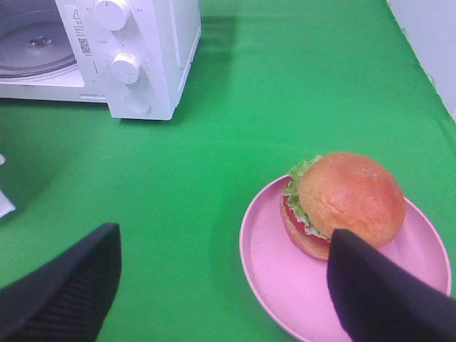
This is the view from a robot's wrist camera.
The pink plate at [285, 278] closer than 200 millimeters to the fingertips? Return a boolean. false
